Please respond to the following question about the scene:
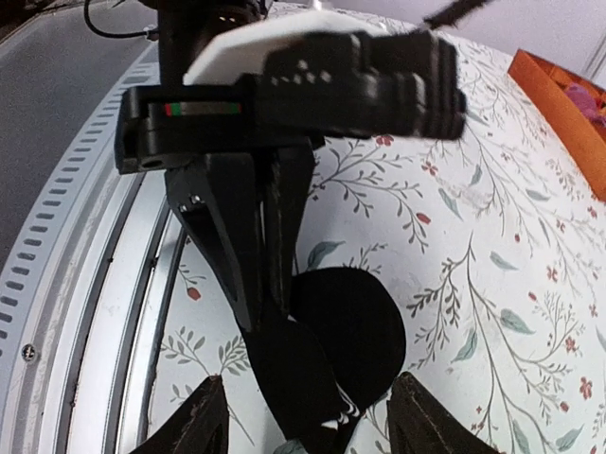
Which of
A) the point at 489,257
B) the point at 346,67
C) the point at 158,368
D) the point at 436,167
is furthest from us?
the point at 436,167

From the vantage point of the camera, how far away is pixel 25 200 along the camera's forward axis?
0.181m

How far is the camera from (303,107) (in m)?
0.071

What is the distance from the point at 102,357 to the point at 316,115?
0.159m

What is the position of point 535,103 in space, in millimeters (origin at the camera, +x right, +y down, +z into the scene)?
(332, -175, 360)

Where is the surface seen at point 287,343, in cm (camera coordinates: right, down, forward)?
(-0.8, 5.3, 13.7)

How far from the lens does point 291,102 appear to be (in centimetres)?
7.4

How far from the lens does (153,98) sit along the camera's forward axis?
0.099m

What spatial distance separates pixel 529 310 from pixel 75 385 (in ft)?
0.921

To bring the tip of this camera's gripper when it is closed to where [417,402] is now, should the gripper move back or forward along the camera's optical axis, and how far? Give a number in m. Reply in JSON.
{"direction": "back", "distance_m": 0.022}

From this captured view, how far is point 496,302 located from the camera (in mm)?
181

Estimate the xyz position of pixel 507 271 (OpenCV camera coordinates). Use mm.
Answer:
(143, 33, 195)

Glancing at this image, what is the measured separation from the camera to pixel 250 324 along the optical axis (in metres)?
0.136

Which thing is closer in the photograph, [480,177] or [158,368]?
[158,368]

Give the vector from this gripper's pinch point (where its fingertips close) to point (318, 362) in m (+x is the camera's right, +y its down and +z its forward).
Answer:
(0.005, 0.008, 0.040)

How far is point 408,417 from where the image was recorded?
0.076m

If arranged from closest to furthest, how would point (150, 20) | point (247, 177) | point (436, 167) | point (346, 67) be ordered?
1. point (346, 67)
2. point (247, 177)
3. point (436, 167)
4. point (150, 20)

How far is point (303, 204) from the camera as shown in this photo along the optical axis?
13.7 cm

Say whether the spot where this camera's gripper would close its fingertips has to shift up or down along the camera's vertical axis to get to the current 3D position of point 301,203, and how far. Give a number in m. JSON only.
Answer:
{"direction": "up", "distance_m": 0.061}

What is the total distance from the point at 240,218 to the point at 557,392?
220 mm

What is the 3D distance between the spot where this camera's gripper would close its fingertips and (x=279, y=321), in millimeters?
51

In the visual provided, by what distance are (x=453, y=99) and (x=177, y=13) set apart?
13.6 centimetres

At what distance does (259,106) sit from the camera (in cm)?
8.6

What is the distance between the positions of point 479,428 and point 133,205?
0.250 metres

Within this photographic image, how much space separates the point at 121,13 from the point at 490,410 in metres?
0.671

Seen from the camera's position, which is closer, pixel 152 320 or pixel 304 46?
pixel 304 46
